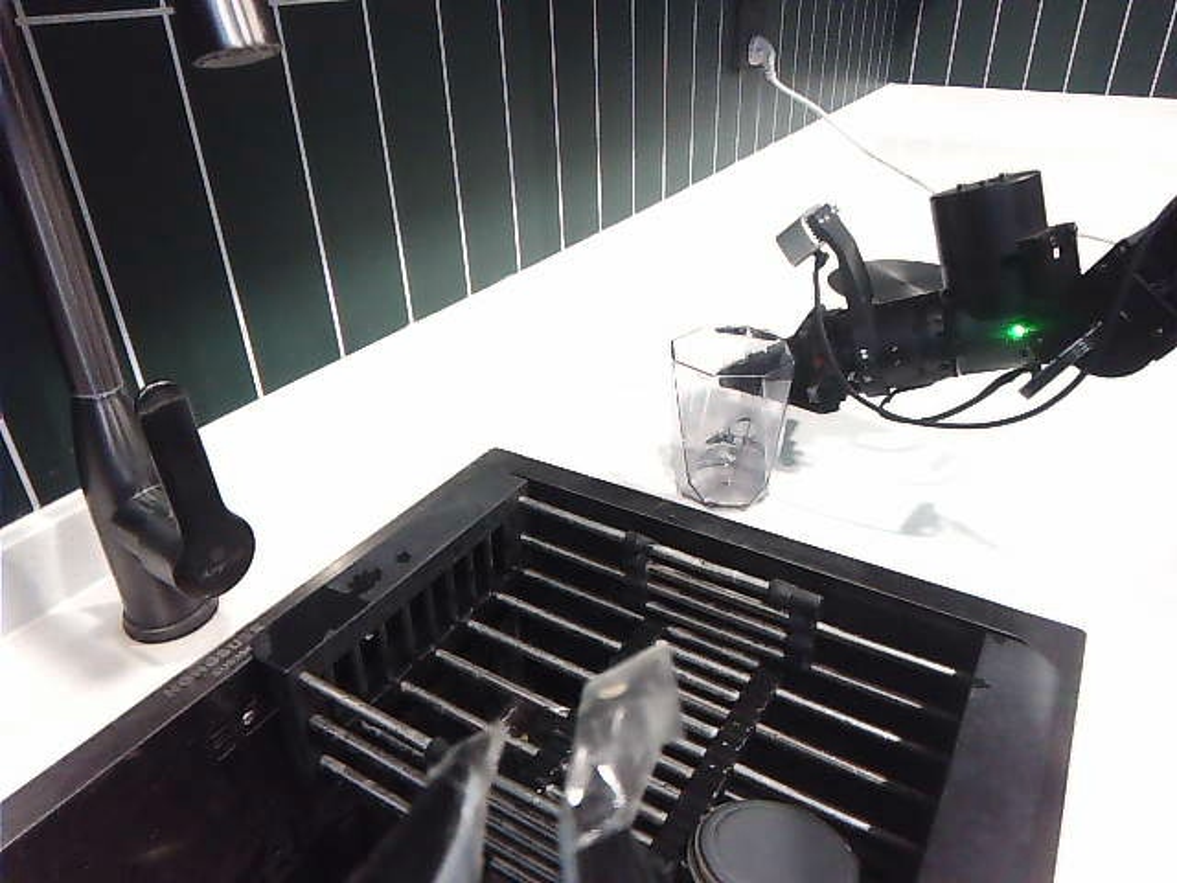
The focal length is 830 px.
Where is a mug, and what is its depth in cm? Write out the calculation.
Position in the image: (729, 416)
Edges: (731, 326), (731, 506)
Span in pixels = 506 − 326 = 180 px
Real span ≈ 11.9 cm
Distance = focal length × real span / span in pixels = 830 × 11.9 / 180 = 54.9 cm
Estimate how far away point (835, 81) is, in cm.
146.1
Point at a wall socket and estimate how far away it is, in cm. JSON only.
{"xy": [760, 52], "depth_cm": 112.1}
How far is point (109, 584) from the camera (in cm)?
48.3
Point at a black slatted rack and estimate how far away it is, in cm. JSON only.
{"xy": [642, 626], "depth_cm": 54.9}
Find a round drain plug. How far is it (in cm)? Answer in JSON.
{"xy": [771, 845], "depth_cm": 39.8}
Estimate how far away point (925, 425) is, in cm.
58.8
